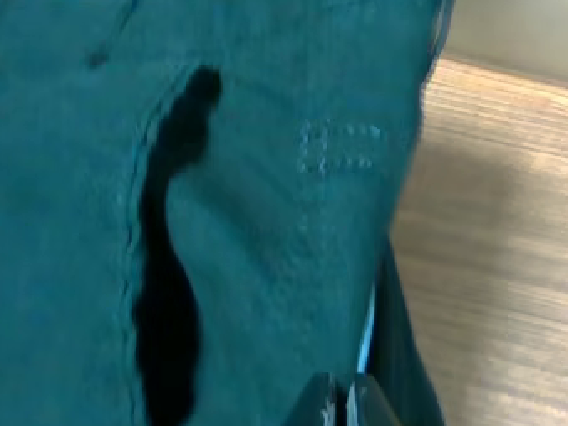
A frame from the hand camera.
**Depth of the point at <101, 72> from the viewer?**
The depth is 23.7 centimetres.

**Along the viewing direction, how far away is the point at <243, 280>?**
20.1 centimetres or so.

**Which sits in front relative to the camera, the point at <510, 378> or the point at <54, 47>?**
The point at <510, 378> is the nearer one.

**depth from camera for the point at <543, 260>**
It's roughly 22.5 centimetres from the lens.

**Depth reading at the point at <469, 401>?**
Around 20.7 centimetres.

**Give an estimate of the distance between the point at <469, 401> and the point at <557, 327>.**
About 4.8 centimetres, straight-line.

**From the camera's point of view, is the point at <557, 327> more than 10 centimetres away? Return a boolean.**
True

